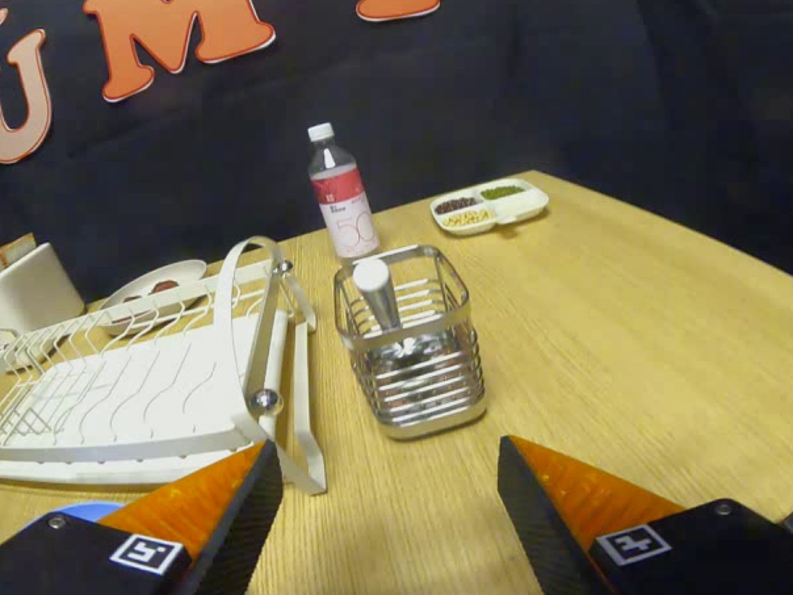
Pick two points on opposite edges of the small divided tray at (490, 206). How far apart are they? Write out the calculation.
True size ~ 15.9 cm
Opposite edges: (433, 221), (546, 193)
Apparent size = sqrt((546 - 433)**2 + (221 - 193)**2) = 116 px
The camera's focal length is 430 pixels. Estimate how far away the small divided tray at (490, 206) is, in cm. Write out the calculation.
Depth = focal length * true size / apparent size = 430 * 15.9 / 116 = 58.9 cm
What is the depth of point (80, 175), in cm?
69.4
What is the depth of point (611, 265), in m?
0.357
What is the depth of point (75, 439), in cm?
29.3
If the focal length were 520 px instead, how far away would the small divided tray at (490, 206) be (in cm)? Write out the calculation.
Depth = focal length * true size / apparent size = 520 * 15.9 / 116 = 71.3 cm
